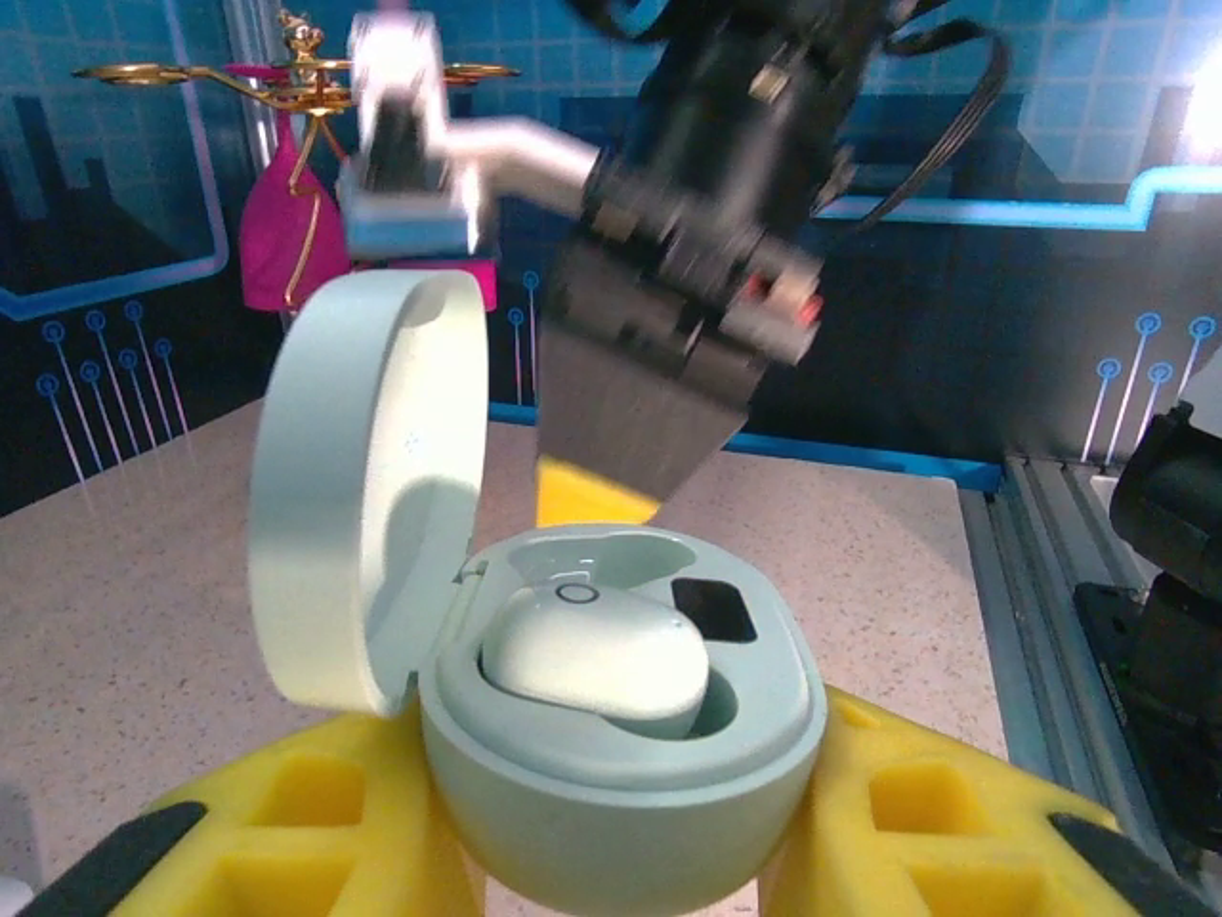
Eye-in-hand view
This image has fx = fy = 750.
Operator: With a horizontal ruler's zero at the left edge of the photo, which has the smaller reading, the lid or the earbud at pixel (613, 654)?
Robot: the lid
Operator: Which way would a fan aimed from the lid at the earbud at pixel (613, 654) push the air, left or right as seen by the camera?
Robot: right
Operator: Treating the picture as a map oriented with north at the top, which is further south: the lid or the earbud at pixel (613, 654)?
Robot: the earbud
